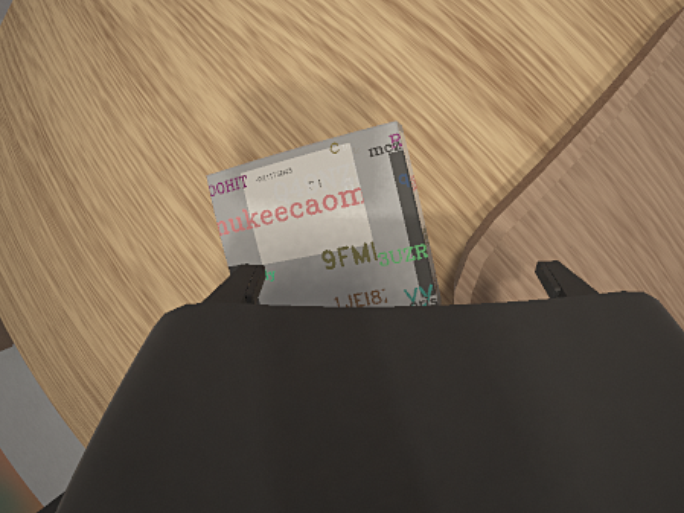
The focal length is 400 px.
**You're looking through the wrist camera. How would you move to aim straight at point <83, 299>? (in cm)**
left by 24.0 centimetres / down by 11.0 centimetres

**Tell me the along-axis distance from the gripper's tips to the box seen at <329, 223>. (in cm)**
about 6.3 centimetres

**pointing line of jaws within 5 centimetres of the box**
yes

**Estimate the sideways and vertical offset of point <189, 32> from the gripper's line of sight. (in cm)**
left by 12.2 centimetres / up by 7.4 centimetres

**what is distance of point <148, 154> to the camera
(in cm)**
about 22.7 centimetres

